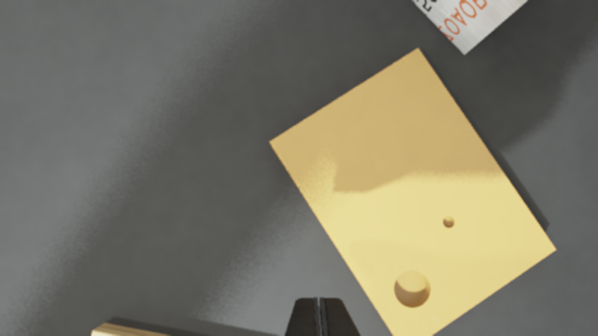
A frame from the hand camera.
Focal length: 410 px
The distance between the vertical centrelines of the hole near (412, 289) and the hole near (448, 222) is 3.7 cm.
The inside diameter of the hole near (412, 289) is 1.8 cm.
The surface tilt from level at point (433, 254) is 0 deg.
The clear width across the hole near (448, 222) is 0.6 cm.
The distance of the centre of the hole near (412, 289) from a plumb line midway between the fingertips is 4.9 cm.
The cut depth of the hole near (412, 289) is 0.8 cm.
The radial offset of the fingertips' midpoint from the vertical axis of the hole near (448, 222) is 7.3 cm.
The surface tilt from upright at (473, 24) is 0 deg.
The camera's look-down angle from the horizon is 85 deg.
